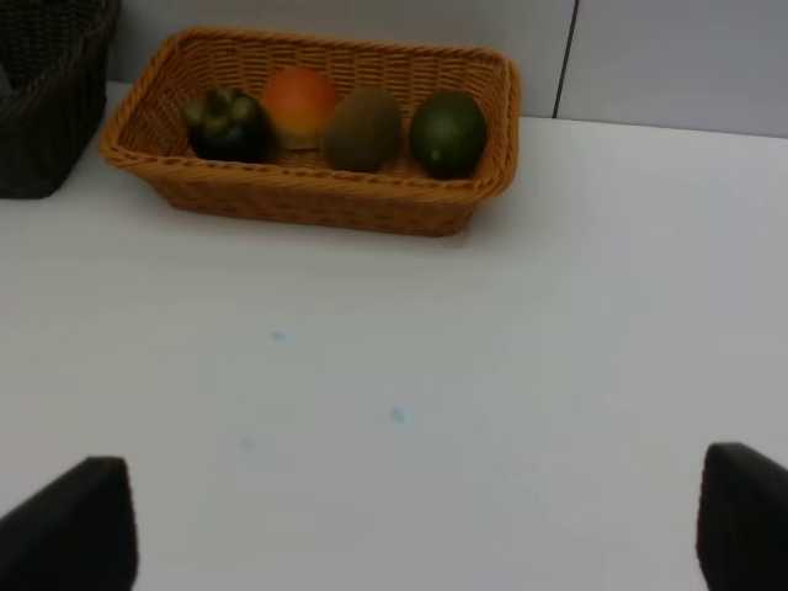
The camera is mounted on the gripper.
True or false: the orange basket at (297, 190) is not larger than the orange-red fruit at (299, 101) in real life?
false

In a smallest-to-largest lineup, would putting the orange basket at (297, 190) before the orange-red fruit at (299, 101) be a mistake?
yes

